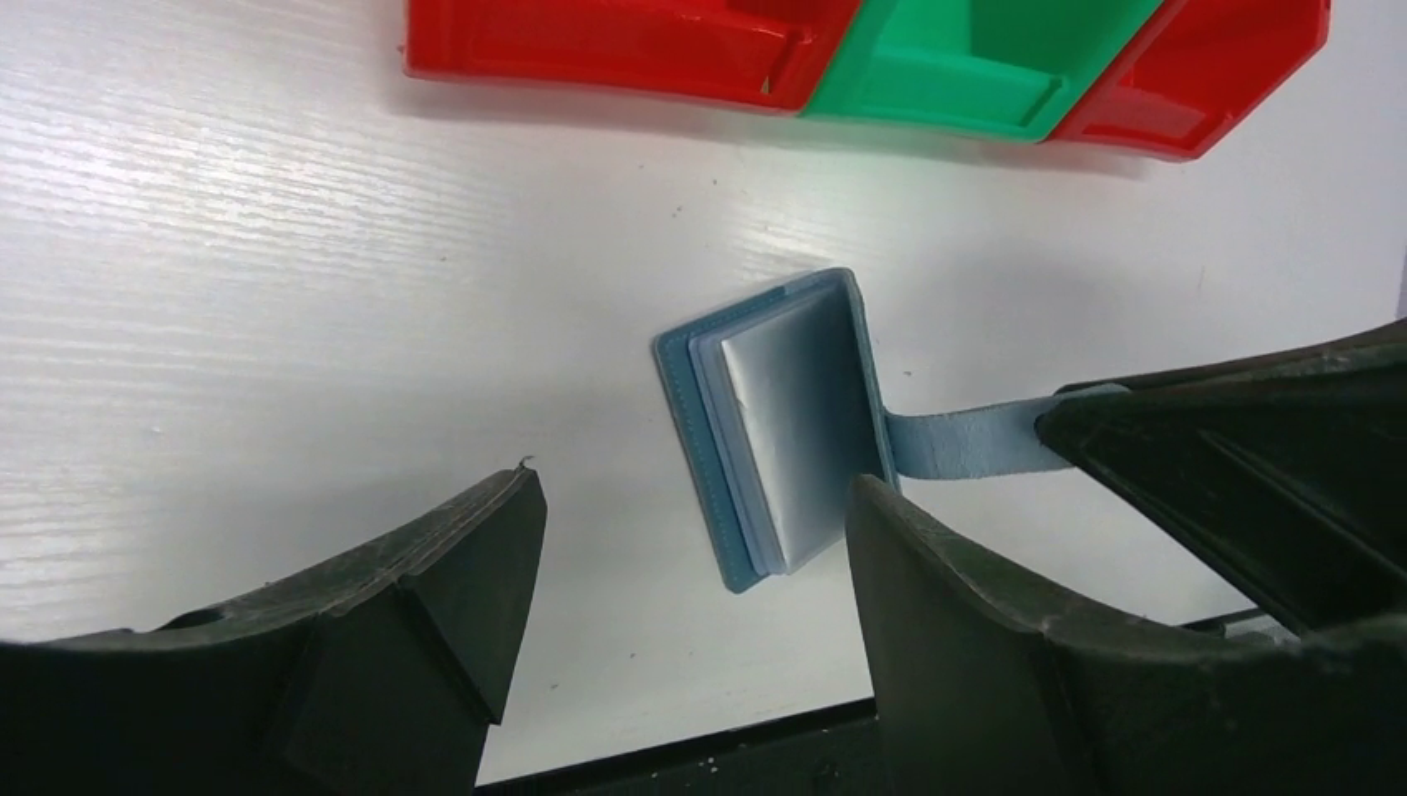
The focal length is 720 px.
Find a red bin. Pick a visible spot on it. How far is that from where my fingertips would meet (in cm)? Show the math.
Where the fingertips would meet: at (690, 486), depth ≈ 14.9 cm
Red bin: at (735, 50), depth ≈ 20.4 cm
Ahead = object depth − fingertip depth = 20.4 − 14.9 = 5.5 cm
Right of the fingertips ≈ 1.1 cm
Down from the fingertips ≈ -11.8 cm
Total distance = √(ahead² + right² + down²) = √(5.5² + 1.1² + (-11.8)²) = 13.1 cm
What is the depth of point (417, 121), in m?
0.202
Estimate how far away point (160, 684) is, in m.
0.050
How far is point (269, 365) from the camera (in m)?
0.190
